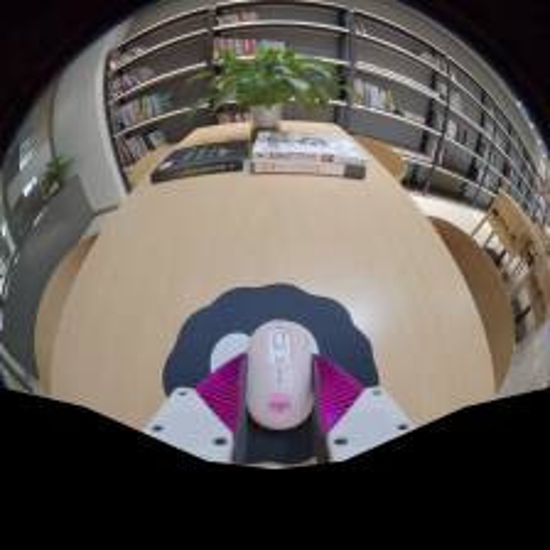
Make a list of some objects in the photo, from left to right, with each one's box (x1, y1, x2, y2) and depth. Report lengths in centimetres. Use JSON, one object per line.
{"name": "wooden chair", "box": [128, 145, 177, 187], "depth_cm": 66.3}
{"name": "white book", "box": [147, 130, 167, 147], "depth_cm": 154.9}
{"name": "black book", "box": [150, 140, 248, 184], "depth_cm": 45.6}
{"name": "black mouse pad", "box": [162, 285, 378, 464], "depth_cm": 23.4}
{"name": "white book", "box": [250, 160, 366, 179], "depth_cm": 43.1}
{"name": "white book", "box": [253, 130, 366, 167], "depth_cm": 45.0}
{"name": "wooden chair", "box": [351, 135, 408, 182], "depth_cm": 75.8}

